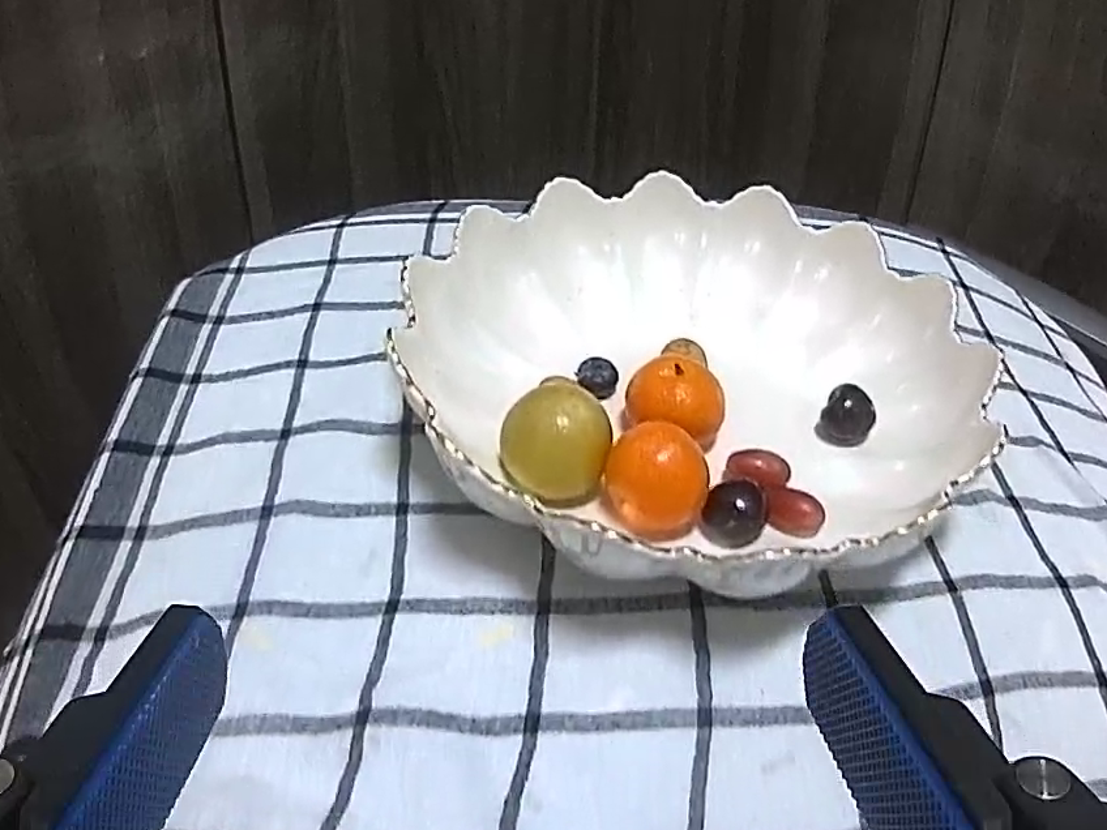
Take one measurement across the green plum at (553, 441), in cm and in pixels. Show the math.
Real size: about 4.5 cm
Edges: (501, 425), (607, 458)
Size in pixels = sqrt((607 - 501)^2 + (458 - 425)^2) = 111 px
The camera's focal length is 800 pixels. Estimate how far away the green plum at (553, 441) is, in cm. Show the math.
Depth = focal length * real size / size in pixels = 800 * 4.5 / 111 = 32.4 cm
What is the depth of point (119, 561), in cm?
31.2
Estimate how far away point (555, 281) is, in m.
0.439
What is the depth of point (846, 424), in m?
0.362
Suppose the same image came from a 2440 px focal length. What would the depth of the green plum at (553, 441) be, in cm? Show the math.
Depth = focal length * real size / size in pixels = 2440 * 4.5 / 111 = 98.9 cm
